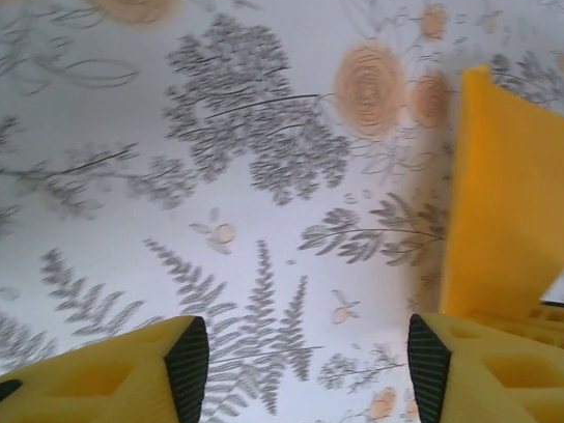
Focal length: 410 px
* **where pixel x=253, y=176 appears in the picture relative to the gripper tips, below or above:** above
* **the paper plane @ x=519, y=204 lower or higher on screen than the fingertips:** higher
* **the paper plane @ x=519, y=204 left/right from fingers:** 9.7 centimeters right
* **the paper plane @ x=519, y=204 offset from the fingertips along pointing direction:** 9.0 centimeters
